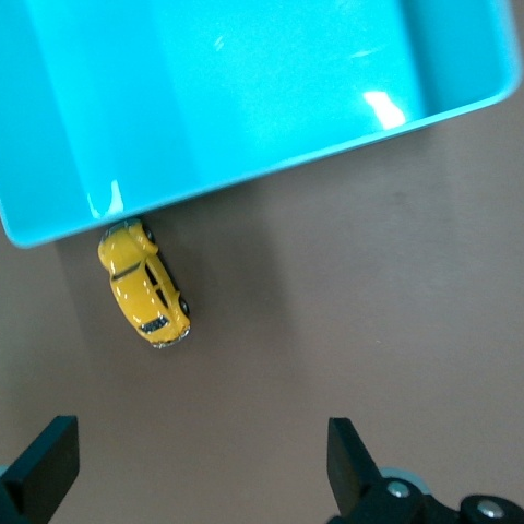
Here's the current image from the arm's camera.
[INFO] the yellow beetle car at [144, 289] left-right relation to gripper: left
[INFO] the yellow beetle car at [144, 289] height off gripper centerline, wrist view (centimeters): 2.8 up
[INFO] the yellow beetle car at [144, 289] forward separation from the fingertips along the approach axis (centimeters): 18.3
